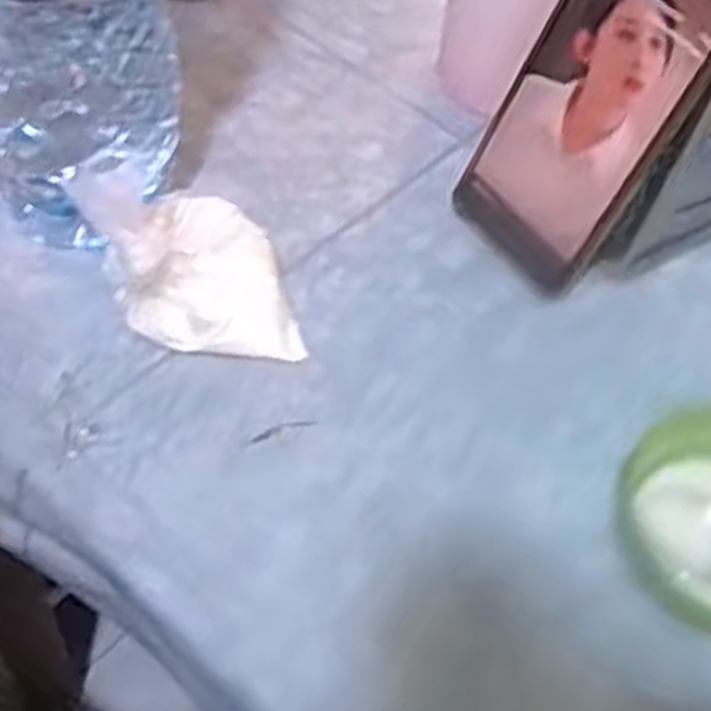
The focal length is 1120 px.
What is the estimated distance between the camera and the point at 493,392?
20.03 inches

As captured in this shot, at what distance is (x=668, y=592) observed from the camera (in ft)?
1.477

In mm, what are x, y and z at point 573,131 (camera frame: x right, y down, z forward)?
(97, -100, 502)

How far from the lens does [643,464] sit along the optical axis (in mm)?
455

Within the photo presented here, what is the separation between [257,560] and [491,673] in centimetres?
9.9

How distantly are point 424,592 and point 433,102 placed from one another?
282 mm

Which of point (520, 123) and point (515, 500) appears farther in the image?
point (520, 123)

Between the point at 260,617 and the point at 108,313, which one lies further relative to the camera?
the point at 108,313

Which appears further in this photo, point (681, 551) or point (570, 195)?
point (570, 195)

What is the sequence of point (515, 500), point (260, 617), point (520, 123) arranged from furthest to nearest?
point (520, 123)
point (515, 500)
point (260, 617)

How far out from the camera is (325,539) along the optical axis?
1.485 ft

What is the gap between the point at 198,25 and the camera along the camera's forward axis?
0.616m

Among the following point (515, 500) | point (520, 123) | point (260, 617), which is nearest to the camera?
point (260, 617)

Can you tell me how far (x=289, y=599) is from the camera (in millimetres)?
438

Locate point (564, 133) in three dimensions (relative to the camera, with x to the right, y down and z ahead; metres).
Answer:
(0.094, -0.100, 0.505)

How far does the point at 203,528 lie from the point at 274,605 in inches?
1.67

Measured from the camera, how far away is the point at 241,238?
50.2 centimetres

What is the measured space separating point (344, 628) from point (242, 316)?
0.462 ft

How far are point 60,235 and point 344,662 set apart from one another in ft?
0.790

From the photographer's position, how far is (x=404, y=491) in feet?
1.543

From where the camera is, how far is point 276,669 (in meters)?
0.425

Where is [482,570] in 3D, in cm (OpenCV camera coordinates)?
(5.1, 8.6, 45.5)

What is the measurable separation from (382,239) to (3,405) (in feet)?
0.644
